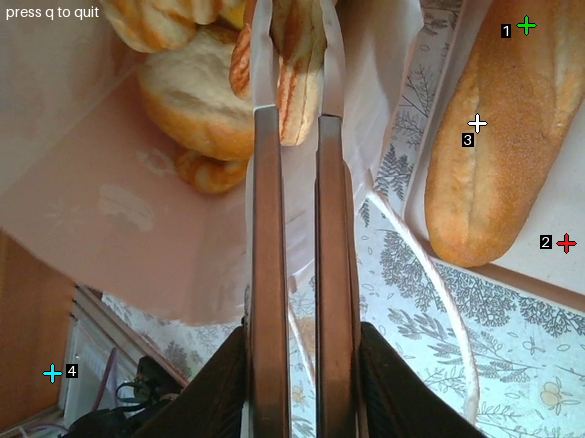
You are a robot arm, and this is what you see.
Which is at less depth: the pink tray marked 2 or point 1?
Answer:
point 1
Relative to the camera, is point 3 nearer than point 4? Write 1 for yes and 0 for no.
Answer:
1
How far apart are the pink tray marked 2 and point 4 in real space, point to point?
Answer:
about 80.7 cm
